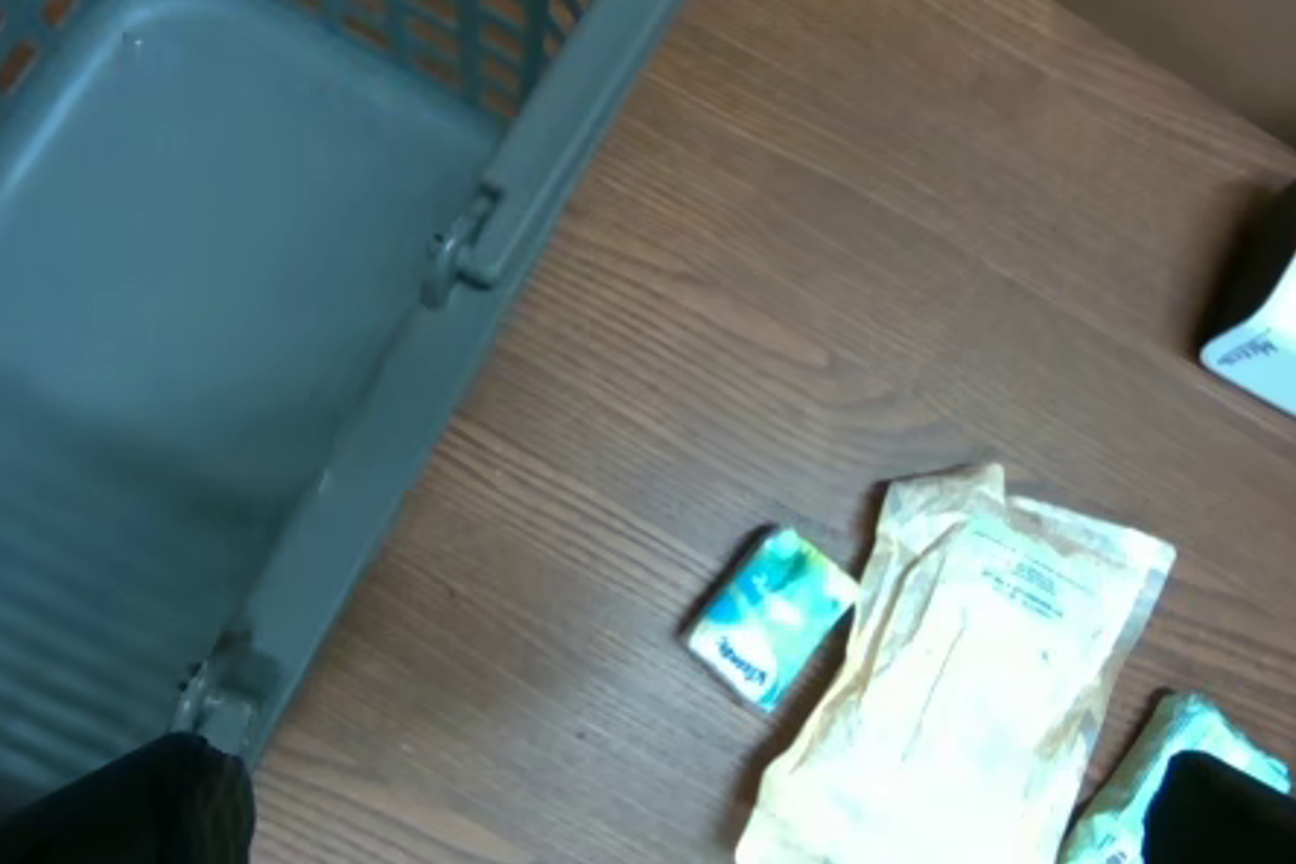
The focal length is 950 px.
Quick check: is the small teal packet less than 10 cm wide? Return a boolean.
True
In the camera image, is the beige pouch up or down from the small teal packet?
Down
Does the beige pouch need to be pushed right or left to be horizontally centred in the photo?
Left
